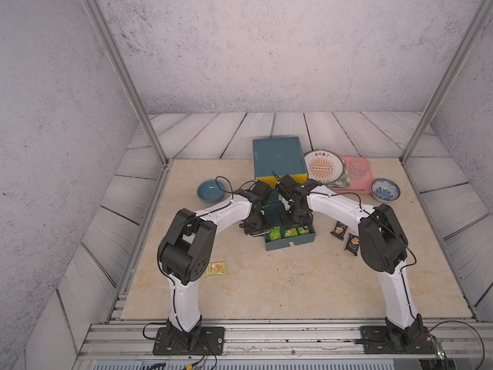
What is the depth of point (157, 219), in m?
1.040
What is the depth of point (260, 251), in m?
0.937
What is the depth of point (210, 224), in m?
0.530
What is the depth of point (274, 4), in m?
0.788
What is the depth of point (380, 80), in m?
0.975
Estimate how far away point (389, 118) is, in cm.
110.6
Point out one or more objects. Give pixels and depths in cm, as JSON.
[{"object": "aluminium mounting rail", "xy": [245, 340], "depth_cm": 76.1}, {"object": "blue white patterned bowl", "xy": [381, 188], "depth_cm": 110.0}, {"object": "clear glass cup", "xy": [359, 166], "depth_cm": 114.5}]
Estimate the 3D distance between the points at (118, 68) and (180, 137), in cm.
35.7
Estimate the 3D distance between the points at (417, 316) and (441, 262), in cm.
36.2
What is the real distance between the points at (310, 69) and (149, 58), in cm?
58.1
